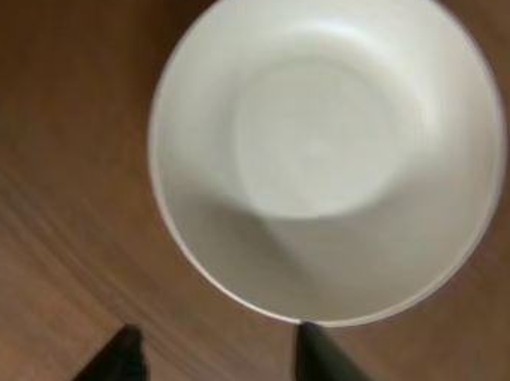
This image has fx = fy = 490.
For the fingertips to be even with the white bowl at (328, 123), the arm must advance 23cm.
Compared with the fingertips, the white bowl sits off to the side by 7cm to the right.
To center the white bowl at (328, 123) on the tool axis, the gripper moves 7cm to the right and 4cm down.
